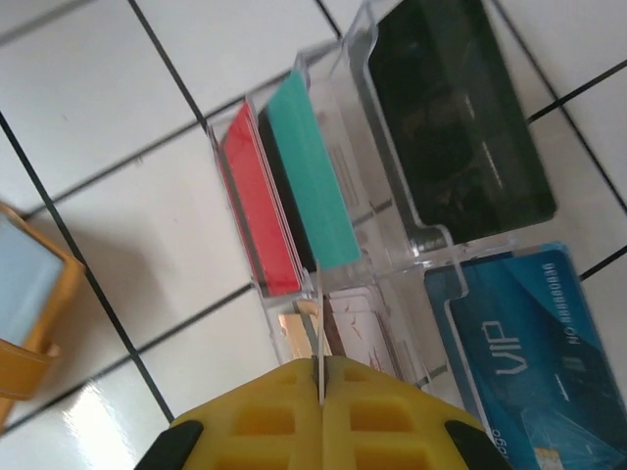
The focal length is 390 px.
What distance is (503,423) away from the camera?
0.484ft

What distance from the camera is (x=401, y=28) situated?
0.140m

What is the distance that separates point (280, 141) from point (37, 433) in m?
0.207

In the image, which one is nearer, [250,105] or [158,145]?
[250,105]

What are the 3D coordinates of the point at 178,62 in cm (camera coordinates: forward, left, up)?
(23.1, 8.1, 10.6)

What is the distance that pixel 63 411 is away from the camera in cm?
21.3

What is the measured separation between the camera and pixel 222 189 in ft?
0.744

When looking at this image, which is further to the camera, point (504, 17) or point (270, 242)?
point (504, 17)

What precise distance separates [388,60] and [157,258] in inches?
6.35

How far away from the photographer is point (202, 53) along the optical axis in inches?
9.14

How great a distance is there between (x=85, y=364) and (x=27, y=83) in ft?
0.548

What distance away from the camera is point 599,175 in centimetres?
24.0

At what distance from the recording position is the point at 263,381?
0.078 metres

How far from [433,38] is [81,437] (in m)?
0.260

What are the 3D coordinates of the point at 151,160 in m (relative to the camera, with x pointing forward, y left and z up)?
(0.226, 0.095, 0.046)

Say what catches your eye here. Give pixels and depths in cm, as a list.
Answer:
- thin tan card (297, 330): 19.7 cm

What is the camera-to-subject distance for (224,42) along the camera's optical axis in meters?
0.233

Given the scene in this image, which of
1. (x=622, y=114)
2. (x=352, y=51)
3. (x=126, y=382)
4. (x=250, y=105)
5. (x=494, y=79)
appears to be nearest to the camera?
(x=494, y=79)
